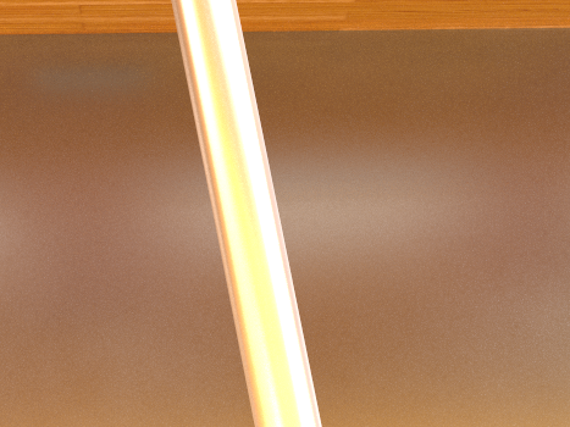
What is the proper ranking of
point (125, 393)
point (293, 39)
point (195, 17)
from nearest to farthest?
1. point (195, 17)
2. point (125, 393)
3. point (293, 39)

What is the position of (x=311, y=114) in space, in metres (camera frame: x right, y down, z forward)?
(0.03, -0.09, 1.02)

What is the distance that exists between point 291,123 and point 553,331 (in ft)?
1.01

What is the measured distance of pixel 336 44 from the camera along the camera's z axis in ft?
3.37

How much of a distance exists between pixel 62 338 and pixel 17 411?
0.07 metres

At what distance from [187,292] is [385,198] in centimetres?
20

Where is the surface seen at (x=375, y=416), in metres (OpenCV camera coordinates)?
(0.08, 0.18, 0.98)

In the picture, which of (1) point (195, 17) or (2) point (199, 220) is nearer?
(1) point (195, 17)

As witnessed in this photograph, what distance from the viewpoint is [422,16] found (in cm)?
100

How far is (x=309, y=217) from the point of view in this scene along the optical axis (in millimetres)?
1000

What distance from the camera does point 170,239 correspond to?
981 millimetres

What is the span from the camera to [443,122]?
1029 mm

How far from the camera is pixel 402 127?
102cm

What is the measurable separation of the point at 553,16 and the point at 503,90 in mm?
84

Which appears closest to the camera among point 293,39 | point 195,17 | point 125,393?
point 195,17

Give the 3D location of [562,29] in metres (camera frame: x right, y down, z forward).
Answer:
(0.27, -0.18, 1.06)

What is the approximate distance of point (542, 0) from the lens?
97 centimetres

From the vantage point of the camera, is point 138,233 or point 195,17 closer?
point 195,17

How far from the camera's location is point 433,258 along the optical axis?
101 centimetres

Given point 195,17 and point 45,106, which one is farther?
point 45,106

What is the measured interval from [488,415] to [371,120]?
29cm

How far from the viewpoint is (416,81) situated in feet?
3.39

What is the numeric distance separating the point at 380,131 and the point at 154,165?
21 centimetres
